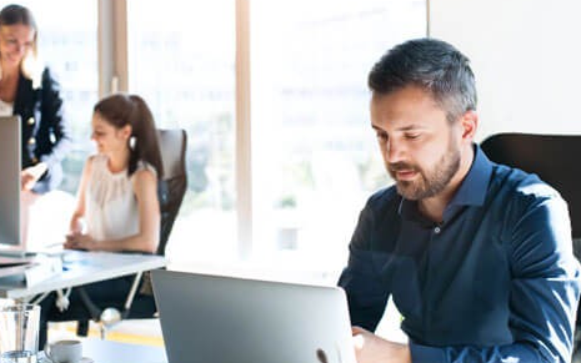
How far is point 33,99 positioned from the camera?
171 inches

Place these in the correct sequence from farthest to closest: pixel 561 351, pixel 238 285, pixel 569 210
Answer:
pixel 569 210
pixel 561 351
pixel 238 285

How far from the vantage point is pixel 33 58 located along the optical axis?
14.2ft

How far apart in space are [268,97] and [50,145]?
1224mm

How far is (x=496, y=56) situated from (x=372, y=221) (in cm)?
228

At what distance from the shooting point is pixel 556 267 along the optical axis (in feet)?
5.47

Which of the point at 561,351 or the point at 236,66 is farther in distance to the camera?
the point at 236,66

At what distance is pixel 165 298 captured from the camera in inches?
55.8

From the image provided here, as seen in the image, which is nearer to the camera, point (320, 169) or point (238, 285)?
point (238, 285)

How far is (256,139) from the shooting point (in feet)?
16.5

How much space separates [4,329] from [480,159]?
0.96 meters

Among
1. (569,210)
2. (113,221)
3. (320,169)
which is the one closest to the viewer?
(569,210)

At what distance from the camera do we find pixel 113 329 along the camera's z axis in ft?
17.8

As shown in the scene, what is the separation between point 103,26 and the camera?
5396mm

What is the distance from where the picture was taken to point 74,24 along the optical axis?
563cm

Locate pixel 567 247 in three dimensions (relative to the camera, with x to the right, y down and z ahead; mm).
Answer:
(492, 118, 1722)

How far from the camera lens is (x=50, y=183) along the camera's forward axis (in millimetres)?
4493

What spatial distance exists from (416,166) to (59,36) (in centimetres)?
431

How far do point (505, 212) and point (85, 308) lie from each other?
7.23 ft

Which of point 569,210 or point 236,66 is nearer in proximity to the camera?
point 569,210

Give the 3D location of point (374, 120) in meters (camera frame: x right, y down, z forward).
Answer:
(0.16, -0.11, 1.81)

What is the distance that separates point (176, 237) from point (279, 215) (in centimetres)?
70

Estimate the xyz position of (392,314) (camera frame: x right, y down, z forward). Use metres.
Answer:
(0.48, 0.63, 4.48)
